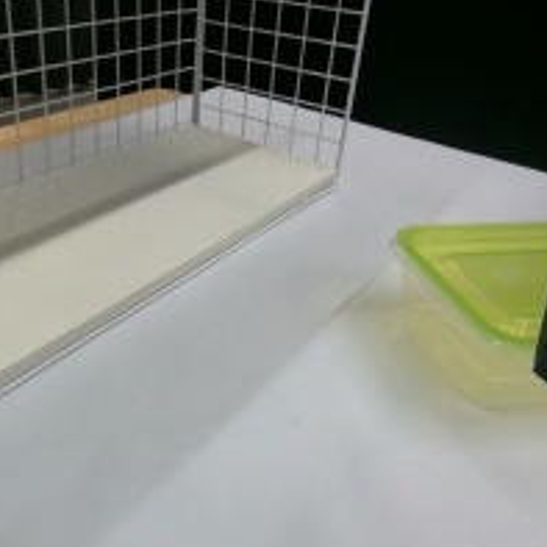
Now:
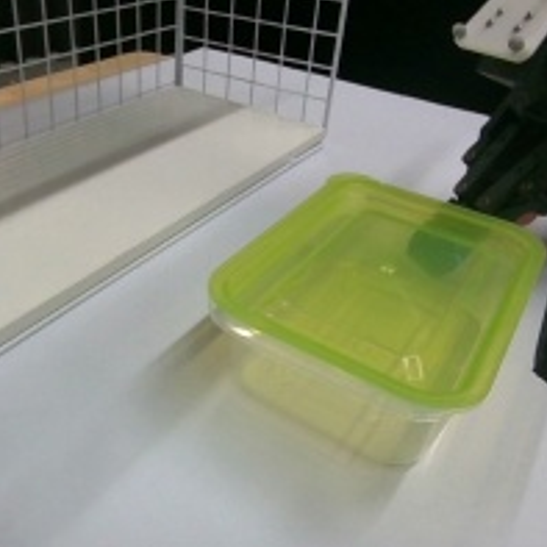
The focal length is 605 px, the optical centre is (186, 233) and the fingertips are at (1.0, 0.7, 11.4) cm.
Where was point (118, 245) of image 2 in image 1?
[135, 279]
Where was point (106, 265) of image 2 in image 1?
[125, 298]
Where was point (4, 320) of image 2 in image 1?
[24, 350]
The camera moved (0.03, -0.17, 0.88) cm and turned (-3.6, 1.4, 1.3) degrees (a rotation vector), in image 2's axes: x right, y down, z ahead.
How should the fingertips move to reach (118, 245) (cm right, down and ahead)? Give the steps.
Match in image 1: (135, 279)
Lens distortion: small
Corrected for the turn = (135, 279) rotated by (3.6, -1.4, -1.3) degrees = (121, 242)
Disparity in x = 121 − 118 = 3 px, too small to triangulate
Depth ≈ 33.6 cm
Right of the camera = (x − centre x) × depth / focal length = (118 − 186) × 33.6 / 605 = -3.8 cm
Down from the camera = (y − centre y) × depth / focal length = (245 − 233) × 33.6 / 605 = 0.7 cm
Offset = (right, down, depth) − fingertips = (-3.8, 0.7, 33.6) − (1.0, 0.7, 11.4) = (-4.8, 0.0, 22.2) cm
Between the fingers? no
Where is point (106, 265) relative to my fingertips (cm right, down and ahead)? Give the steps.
Match in image 1: (125, 298)
Lens distortion: small
Corrected for the turn = (125, 298) rotated by (3.6, -1.4, -1.3) degrees = (111, 261)
Disparity in x = 111 − 106 = 5 px, too small to triangulate
Depth ≈ 32.1 cm
Right of the camera = (x − centre x) × depth / focal length = (106 − 186) × 32.1 / 605 = -4.2 cm
Down from the camera = (y − centre y) × depth / focal length = (265 − 233) × 32.1 / 605 = 1.7 cm
Offset = (right, down, depth) − fingertips = (-4.2, 1.7, 32.1) − (1.0, 0.7, 11.4) = (-5.2, 1.0, 20.7) cm
Between the fingers? no
